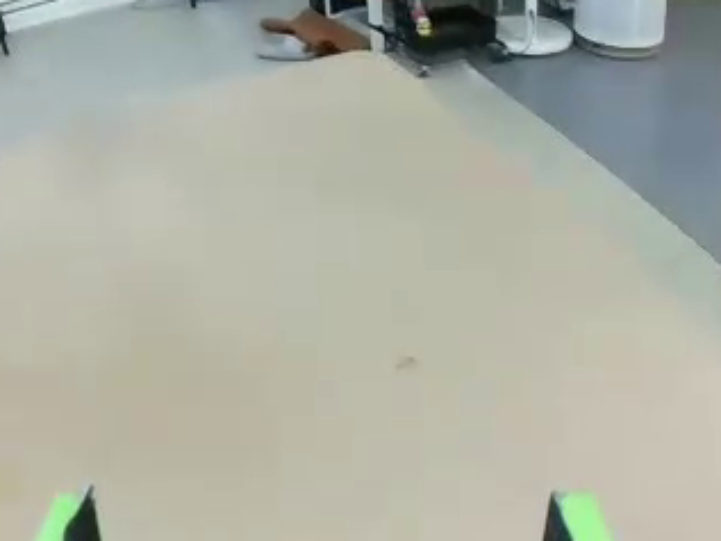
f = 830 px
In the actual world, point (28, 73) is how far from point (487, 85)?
Roughly 1968 millimeters.
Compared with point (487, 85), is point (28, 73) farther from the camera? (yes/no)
yes
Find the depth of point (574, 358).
It's roughly 592 millimeters from the lens.
